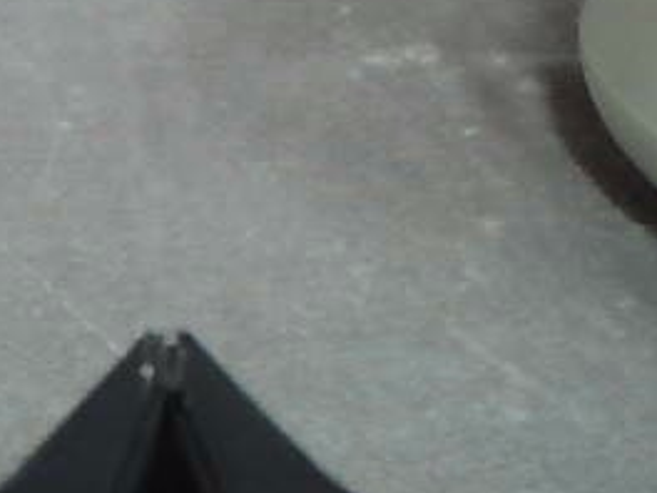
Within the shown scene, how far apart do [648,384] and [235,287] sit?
110 mm

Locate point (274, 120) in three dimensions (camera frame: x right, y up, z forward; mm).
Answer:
(-18, 44, 392)

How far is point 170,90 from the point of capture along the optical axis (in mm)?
402

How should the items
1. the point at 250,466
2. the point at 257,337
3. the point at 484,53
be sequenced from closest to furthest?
the point at 250,466 < the point at 257,337 < the point at 484,53

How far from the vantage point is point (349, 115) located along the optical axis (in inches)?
15.74

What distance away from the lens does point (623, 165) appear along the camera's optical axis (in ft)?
1.284

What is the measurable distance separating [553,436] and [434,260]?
0.069m

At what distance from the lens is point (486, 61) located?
0.441m

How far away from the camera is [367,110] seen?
1.326 feet

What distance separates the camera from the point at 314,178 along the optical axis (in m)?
0.367

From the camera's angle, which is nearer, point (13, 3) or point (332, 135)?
point (332, 135)

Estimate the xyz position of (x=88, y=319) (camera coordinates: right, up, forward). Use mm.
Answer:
(-65, -20, 303)

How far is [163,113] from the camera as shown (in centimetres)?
39.0

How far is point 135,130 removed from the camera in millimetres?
379

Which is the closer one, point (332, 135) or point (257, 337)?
point (257, 337)

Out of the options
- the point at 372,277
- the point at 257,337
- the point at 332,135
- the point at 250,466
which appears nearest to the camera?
the point at 250,466

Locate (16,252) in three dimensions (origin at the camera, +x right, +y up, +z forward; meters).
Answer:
(-0.091, -0.002, 0.322)

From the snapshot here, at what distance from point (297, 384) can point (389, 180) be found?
0.327 feet

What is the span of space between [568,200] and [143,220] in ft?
0.442

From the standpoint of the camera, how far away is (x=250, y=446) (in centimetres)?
10.2

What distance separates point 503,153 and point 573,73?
6.8 cm

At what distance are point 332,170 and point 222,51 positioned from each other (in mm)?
86

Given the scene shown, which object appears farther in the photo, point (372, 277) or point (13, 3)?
point (13, 3)
